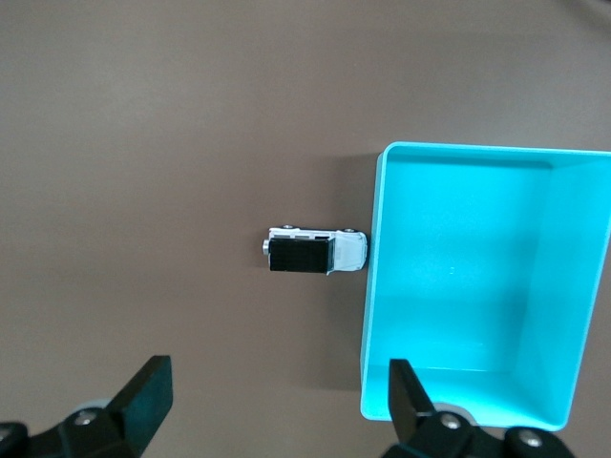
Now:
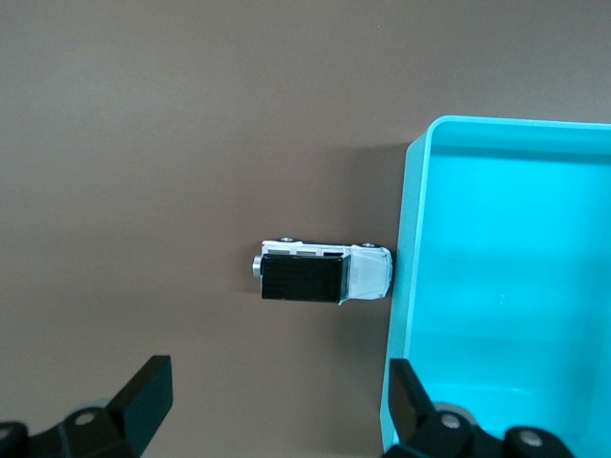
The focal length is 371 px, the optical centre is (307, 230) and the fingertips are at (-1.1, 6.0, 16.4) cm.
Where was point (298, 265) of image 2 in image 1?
[296, 246]
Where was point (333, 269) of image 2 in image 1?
[322, 249]
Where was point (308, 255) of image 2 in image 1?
[304, 238]
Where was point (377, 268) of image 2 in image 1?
[355, 248]
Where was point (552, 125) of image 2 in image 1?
[477, 148]
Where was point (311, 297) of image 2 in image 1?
[306, 269]
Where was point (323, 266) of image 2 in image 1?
[314, 247]
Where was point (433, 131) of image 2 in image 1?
[388, 152]
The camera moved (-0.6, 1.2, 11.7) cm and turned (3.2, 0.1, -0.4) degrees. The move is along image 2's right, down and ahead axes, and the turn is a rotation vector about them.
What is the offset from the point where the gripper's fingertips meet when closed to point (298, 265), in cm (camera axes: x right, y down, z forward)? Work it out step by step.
Match in image 1: (296, 246)
Lens distortion: small
With the camera's turn undone = (296, 246) rotated by (-3.2, -0.1, 0.4) degrees = (295, 267)
Shift in x = 295 − 298 = -3 px, too small to triangulate
Estimated depth ≈ 32.4 cm
Right of the camera = (x − centre x) × depth / focal length = (298 − 307) × 32.4 / 371 = -0.8 cm
Down from the camera = (y − centre y) × depth / focal length = (265 − 230) × 32.4 / 371 = 3.1 cm
Offset = (right, down, depth) − fingertips = (-0.8, 3.1, 32.4) − (-1.1, 6.0, 16.4) = (0.3, -2.9, 16.0) cm
Between the fingers? no
